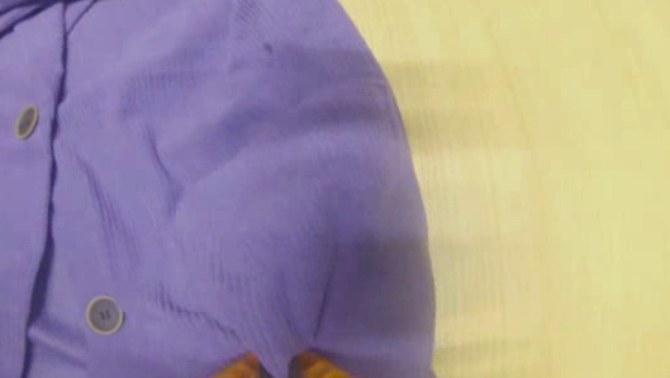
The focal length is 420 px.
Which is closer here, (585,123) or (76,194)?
(76,194)

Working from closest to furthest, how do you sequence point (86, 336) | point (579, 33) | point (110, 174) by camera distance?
point (86, 336)
point (110, 174)
point (579, 33)

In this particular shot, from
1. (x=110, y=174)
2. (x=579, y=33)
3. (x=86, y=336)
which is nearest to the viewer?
(x=86, y=336)

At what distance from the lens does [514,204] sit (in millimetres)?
165

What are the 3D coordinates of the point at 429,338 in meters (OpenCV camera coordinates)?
(0.038, 0.065, 0.145)

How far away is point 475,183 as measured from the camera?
16.8 centimetres

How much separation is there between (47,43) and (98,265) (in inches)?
6.01

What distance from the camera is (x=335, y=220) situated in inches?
5.84

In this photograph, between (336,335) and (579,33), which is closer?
(336,335)

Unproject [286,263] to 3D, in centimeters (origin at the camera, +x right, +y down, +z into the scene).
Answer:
(-1.7, 3.0, 14.3)

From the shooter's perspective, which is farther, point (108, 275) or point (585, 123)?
point (585, 123)

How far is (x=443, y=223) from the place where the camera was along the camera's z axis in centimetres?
16.4

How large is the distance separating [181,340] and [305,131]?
0.340ft

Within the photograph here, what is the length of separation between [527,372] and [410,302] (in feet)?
0.231

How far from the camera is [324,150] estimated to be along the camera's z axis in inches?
6.05

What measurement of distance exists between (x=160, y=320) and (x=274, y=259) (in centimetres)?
5.3

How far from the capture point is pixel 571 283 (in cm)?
15.5

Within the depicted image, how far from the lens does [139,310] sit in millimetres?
139

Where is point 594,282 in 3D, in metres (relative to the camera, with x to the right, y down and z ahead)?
(0.121, 0.049, 0.155)

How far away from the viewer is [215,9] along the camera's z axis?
18.4 cm

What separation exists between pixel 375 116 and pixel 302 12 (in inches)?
2.68

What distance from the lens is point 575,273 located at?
0.156 m

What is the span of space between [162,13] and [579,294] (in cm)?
26.1
